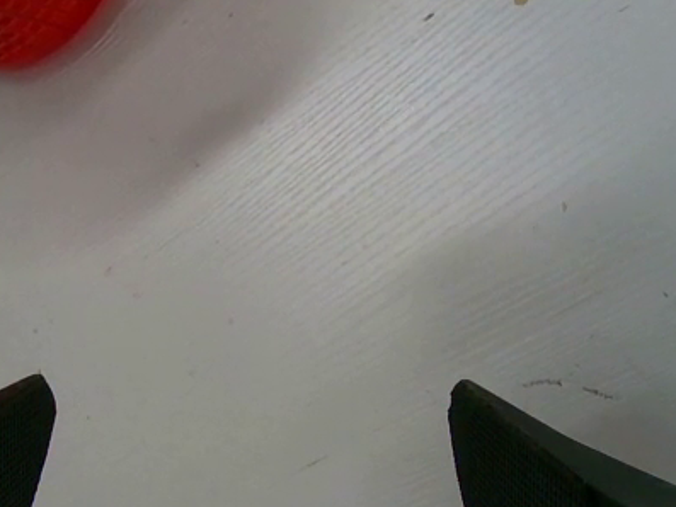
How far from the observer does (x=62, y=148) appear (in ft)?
1.169

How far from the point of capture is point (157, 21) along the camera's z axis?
0.334 meters

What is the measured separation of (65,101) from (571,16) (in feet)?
0.815

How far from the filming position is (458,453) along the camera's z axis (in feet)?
0.470

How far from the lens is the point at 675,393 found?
26.9cm

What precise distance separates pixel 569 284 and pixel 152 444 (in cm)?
22.4

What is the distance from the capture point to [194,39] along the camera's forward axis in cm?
32.8

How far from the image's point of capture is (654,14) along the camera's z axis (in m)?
0.267

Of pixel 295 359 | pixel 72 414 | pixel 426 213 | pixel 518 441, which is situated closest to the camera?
pixel 518 441

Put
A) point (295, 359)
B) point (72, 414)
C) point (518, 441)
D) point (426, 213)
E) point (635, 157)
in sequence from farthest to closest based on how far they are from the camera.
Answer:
point (72, 414), point (295, 359), point (426, 213), point (635, 157), point (518, 441)

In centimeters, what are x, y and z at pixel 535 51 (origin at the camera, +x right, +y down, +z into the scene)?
(7.8, -8.0, 28.1)

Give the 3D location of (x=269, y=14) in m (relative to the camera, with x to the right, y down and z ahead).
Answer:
(-0.032, -0.109, 0.315)

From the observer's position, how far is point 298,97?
0.313 metres

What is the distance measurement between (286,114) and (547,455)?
0.240m

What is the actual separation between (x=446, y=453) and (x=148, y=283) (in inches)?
6.75

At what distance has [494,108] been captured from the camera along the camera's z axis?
0.940ft

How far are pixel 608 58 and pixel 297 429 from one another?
0.681ft

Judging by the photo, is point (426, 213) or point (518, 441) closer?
point (518, 441)

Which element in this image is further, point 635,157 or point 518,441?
point 635,157

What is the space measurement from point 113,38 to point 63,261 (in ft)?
0.396

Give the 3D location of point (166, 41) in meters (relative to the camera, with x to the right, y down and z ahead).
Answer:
(-0.085, -0.104, 0.333)

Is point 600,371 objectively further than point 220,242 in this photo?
No

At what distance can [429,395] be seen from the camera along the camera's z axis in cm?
29.9
